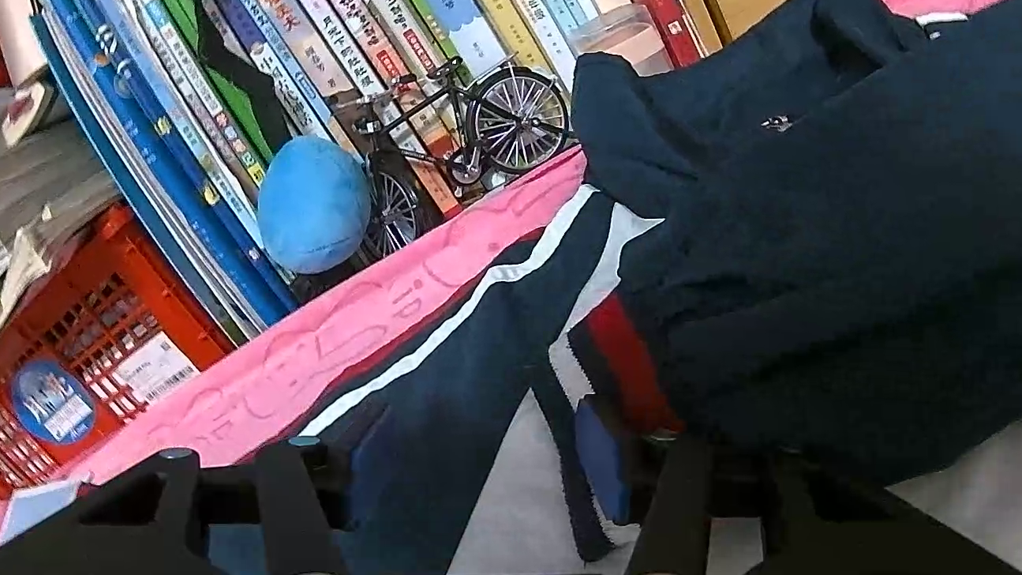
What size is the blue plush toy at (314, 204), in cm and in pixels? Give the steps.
Physical span ≈ 7.2 cm
Endpoints: (288, 268), (338, 147)
Apparent span = √((338 - 288)² + (268 - 147)²) = 131 px
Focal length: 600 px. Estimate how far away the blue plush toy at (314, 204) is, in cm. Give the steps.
Depth = focal length · physical span / apparent span = 600 · 7.2 / 131 = 33.0 cm
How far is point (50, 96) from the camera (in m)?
0.289
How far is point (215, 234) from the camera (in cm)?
33.9
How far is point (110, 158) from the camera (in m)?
0.298
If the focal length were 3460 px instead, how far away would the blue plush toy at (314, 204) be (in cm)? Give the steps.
Depth = focal length · physical span / apparent span = 3460 · 7.2 / 131 = 190.2 cm
